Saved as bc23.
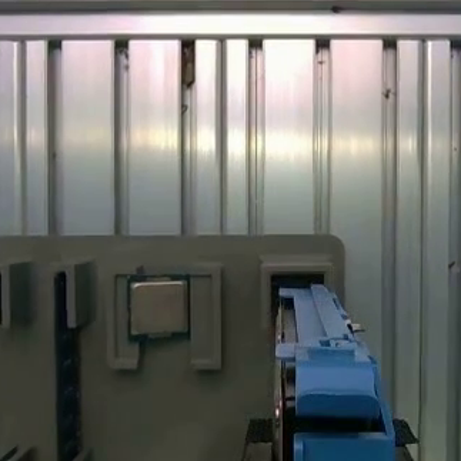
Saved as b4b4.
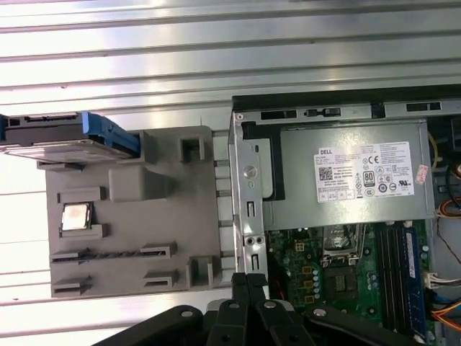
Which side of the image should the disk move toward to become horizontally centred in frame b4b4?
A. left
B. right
B
